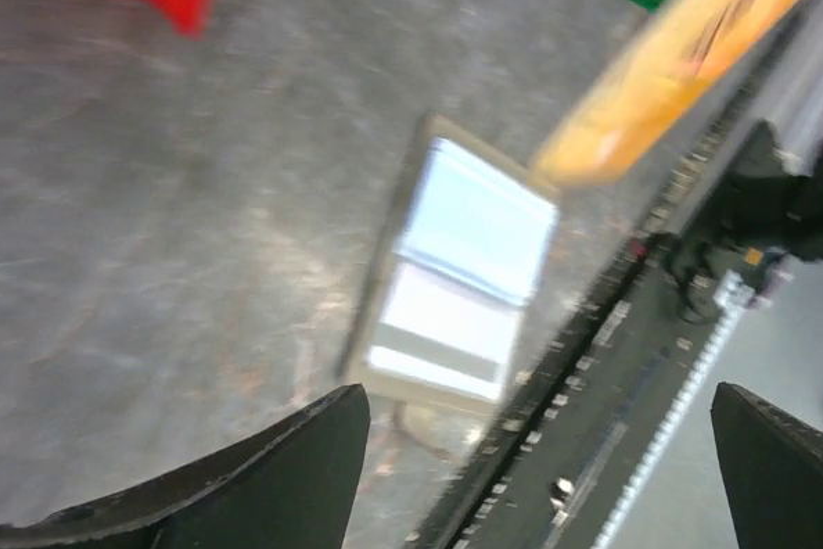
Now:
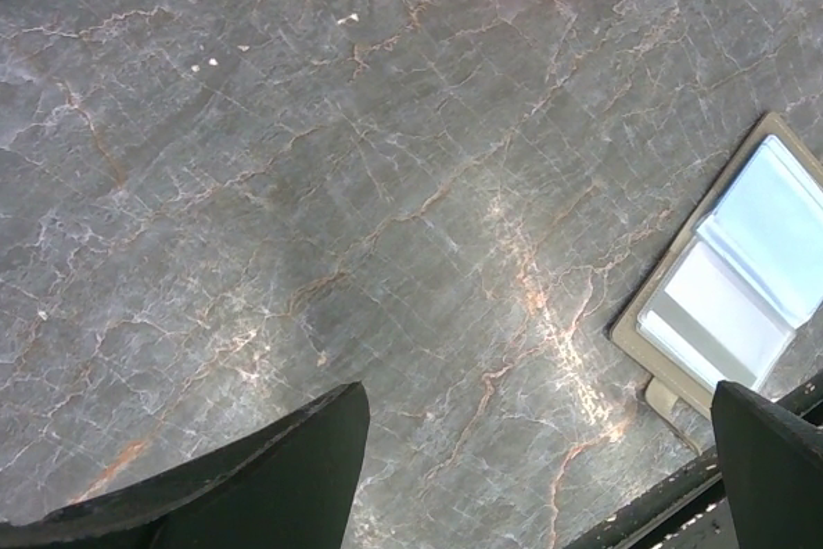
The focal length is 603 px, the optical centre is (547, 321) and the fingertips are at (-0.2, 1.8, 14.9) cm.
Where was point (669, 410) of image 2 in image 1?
[429, 426]
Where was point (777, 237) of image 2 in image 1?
[478, 233]
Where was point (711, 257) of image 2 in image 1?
[420, 273]
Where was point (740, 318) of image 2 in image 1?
[468, 318]
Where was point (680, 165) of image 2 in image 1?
[359, 192]
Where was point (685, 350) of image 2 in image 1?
[423, 368]
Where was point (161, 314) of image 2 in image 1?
out of view
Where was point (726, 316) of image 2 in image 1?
[454, 322]
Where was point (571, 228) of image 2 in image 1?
[261, 295]
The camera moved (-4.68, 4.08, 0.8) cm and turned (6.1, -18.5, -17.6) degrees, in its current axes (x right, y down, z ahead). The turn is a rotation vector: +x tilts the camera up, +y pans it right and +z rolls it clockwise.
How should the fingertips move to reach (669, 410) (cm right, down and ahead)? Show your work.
Same point in image 1: (429, 426)
Lens distortion: small
Corrected for the turn = (429, 426) rotated by (-6.1, 18.5, 17.6) degrees = (586, 479)
Disparity in x = 586 - 669 = -83 px
Pixels from centre = 586 - 547 = 39 px
Depth = (focal length × move right - pixels from centre × move ahead) / disparity = (603 × (-4.68) - 39 × 0.8) / (-83) = (-2822.04 - 31.2) / (-83) = -2853.24 / (-83) = 34.4 cm
Right of the camera = (x - centre x) × depth / focal length = (669 - 547) × 34.4 / 603 = 7.0 cm
Down from the camera = (y - centre y) × depth / focal length = (410 - 321) × 34.4 / 603 = 5.1 cm
From the fingertips = (right, down, depth) - fingertips = (7.0, 5.1, 34.4) - (-0.2, 1.8, 14.9) = (7.2, 3.3, 19.5) cm
Between the fingers? no
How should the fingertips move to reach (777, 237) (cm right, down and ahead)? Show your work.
Same point in image 1: (478, 233)
Lens distortion: small
Corrected for the turn = (478, 233) rotated by (-6.1, 18.5, 17.6) degrees = (692, 310)
Disparity in x = 692 - 777 = -85 px
Pixels from centre = 692 - 547 = 145 px
Depth = (focal length × move right - pixels from centre × move ahead) / disparity = (603 × (-4.68) - 145 × 0.8) / (-85) = (-2822.04 - 116) / (-85) = -2938.04 / (-85) = 34.6 cm
Right of the camera = (x - centre x) × depth / focal length = (777 - 547) × 34.6 / 603 = 13.2 cm
Down from the camera = (y - centre y) × depth / focal length = (237 - 321) × 34.6 / 603 = -4.8 cm
From the fingertips = (right, down, depth) - fingertips = (13.2, -4.8, 34.6) - (-0.2, 1.8, 14.9) = (13.4, -6.6, 19.7) cm
Between the fingers? no
